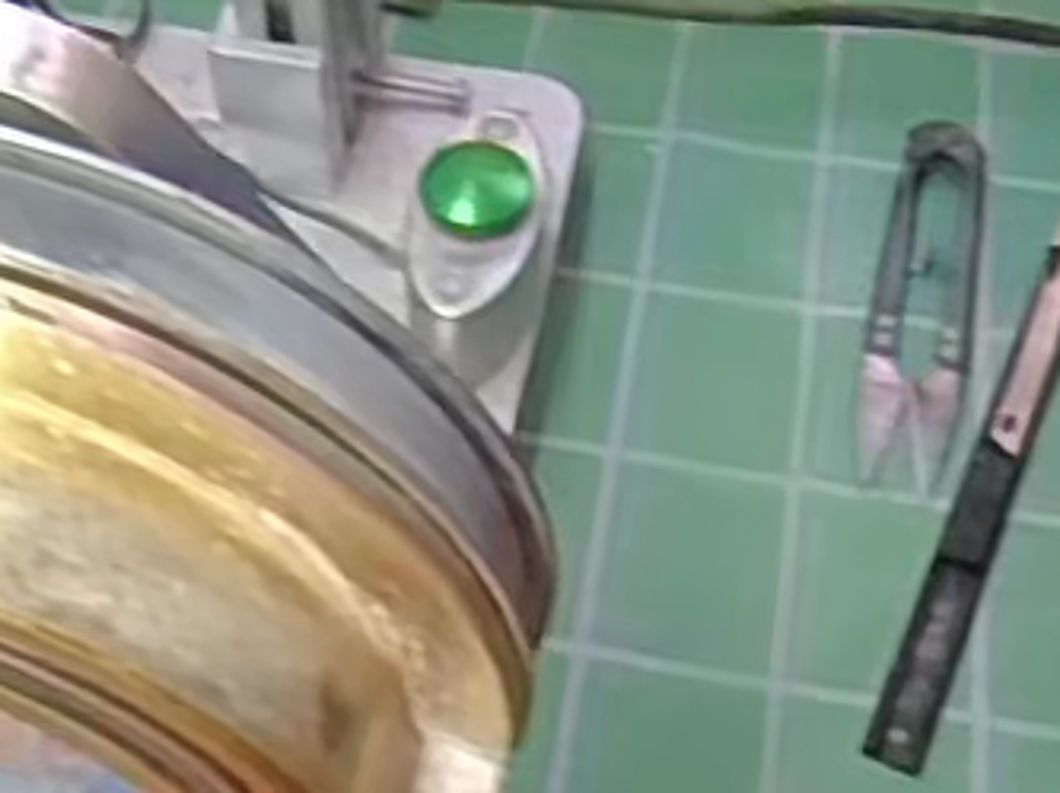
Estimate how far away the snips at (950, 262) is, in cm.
41.0
